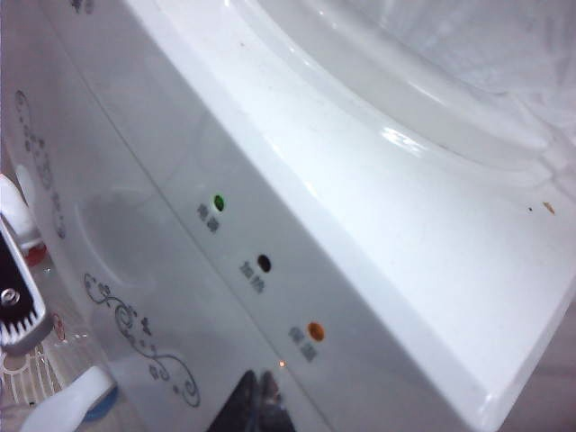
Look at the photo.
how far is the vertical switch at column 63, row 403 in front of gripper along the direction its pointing About 5.1 centimeters
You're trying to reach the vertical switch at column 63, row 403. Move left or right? Left
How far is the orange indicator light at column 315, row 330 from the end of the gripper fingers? About 2.2 centimeters
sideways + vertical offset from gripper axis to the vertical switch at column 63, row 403 Left: 9.8 centimeters, down: 9.1 centimeters
